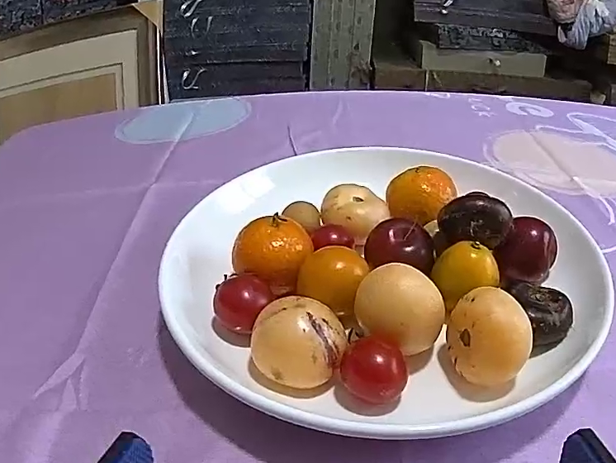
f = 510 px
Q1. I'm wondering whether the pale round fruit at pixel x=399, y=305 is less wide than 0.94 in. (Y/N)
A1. N.

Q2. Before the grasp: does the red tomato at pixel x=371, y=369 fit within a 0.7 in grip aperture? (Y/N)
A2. N.

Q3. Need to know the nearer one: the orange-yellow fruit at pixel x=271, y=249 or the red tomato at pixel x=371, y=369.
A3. The red tomato.

